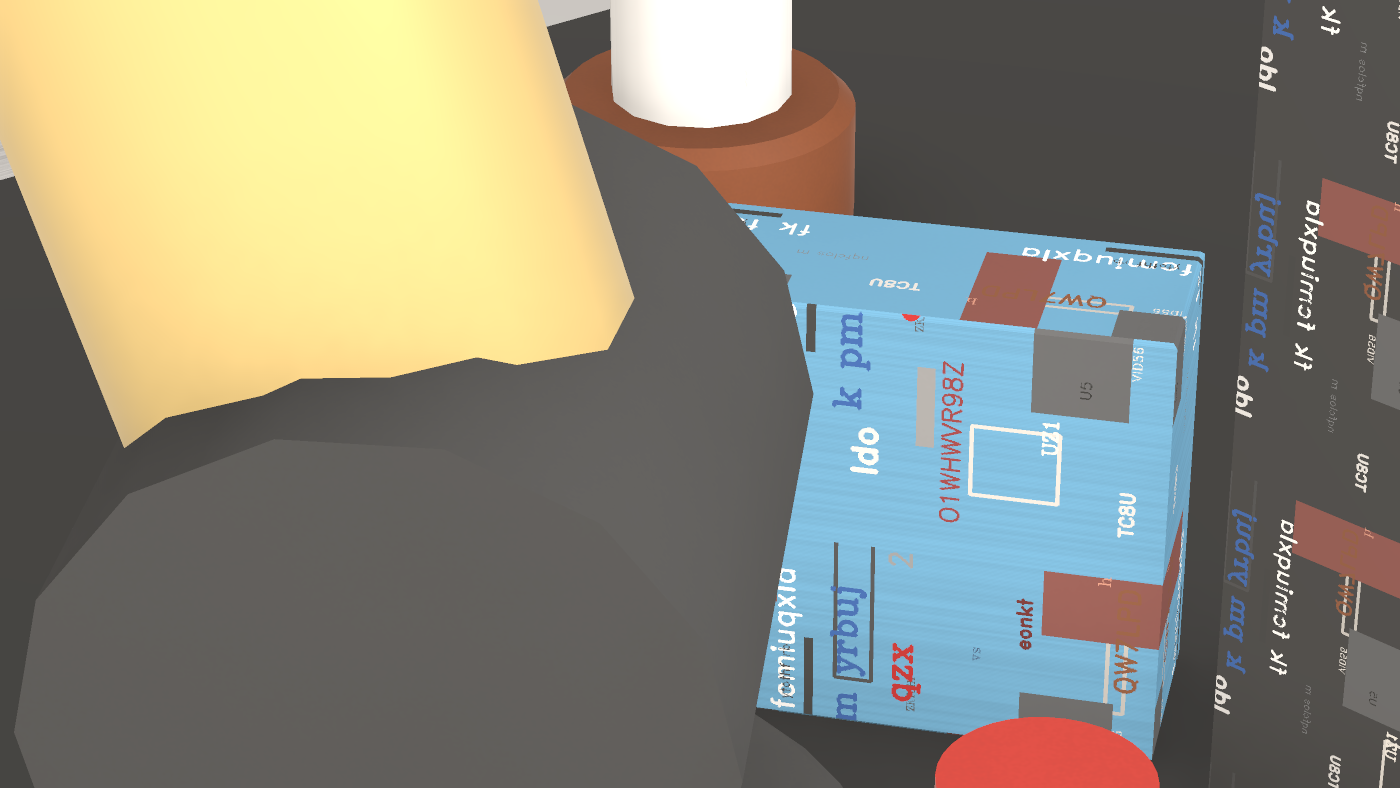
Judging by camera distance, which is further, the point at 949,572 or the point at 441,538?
the point at 949,572

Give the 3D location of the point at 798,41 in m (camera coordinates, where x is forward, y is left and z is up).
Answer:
(1.007, -0.027, 0.096)

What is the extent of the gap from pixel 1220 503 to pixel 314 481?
0.32 m

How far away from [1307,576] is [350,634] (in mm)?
201

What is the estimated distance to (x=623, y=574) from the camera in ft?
1.71

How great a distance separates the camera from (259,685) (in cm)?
53.6

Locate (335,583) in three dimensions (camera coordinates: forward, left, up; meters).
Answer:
(0.526, 0.052, -0.027)

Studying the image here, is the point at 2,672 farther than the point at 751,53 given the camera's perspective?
No

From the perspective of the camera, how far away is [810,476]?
27.31 inches

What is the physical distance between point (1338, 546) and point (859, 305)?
9.8 centimetres

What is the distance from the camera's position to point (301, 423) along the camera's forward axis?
52.0 centimetres

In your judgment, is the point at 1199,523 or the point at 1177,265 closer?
the point at 1177,265

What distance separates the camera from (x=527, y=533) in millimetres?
518

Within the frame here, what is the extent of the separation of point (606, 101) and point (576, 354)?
1.135 feet

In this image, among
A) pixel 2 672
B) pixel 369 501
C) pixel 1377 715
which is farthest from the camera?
pixel 2 672

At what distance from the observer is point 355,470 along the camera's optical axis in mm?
517

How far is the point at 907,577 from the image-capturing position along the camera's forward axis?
27.52 inches

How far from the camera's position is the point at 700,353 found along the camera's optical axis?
1.893 feet

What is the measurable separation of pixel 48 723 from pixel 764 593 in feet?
0.36

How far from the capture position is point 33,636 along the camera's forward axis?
1.761 feet

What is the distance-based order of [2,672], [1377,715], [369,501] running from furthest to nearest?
[2,672] > [1377,715] > [369,501]

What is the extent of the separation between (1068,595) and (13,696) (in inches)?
8.24

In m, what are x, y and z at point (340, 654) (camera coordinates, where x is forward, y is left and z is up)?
(0.532, 0.052, -0.038)
